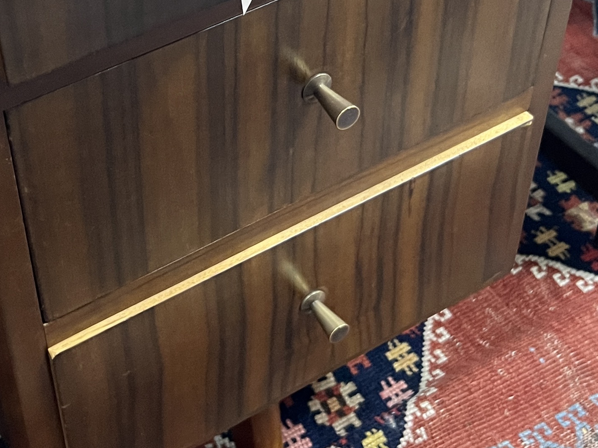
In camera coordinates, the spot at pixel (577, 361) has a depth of 48 inches.
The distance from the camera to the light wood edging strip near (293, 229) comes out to 38 inches.
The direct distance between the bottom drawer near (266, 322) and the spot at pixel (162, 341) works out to 3 inches.
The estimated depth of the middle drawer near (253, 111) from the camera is 35 inches.
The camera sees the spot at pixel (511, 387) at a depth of 48 inches.
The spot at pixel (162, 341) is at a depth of 37 inches.
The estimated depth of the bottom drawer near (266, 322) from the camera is 39 inches.
